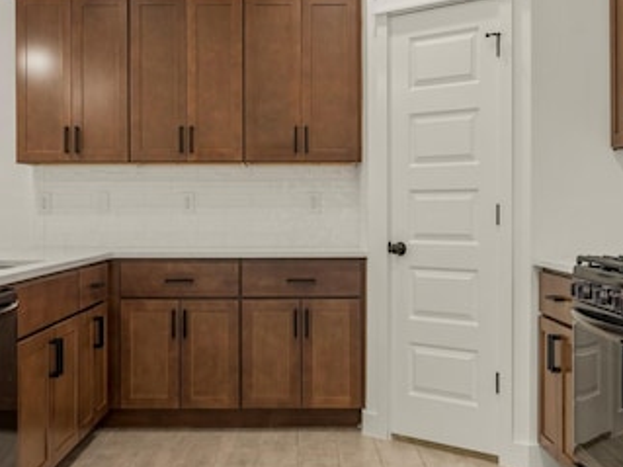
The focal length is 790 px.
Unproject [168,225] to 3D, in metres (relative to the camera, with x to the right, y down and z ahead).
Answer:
(-0.89, -0.05, 4.96)

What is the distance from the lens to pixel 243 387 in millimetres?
4180

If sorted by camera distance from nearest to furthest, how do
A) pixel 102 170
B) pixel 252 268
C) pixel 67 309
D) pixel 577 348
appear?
pixel 577 348 → pixel 67 309 → pixel 252 268 → pixel 102 170

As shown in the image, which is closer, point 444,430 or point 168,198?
point 444,430

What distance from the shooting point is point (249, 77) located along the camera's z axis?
455cm

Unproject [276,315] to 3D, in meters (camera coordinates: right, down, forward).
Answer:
(-0.19, 0.43, 4.18)

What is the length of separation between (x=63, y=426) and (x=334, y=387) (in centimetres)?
142

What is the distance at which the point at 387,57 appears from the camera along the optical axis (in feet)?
12.9

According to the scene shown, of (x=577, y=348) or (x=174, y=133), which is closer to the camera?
(x=577, y=348)

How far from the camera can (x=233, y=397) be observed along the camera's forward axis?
4.18 meters

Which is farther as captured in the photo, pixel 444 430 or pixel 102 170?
pixel 102 170

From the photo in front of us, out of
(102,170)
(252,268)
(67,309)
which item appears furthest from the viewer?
(102,170)

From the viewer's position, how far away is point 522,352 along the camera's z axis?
11.4 feet

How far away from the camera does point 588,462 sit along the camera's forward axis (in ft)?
8.97

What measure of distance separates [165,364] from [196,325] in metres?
0.26

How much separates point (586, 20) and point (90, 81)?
2.75 meters

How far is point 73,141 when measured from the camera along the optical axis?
4.60 metres

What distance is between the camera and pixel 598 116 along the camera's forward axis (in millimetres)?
3437

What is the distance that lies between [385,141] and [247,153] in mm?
1002

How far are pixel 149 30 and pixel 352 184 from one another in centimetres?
152

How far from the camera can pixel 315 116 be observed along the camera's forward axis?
4.54 metres

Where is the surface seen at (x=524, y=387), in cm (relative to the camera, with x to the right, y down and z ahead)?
(92, 67, 346)

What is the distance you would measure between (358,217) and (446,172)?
1.28 meters
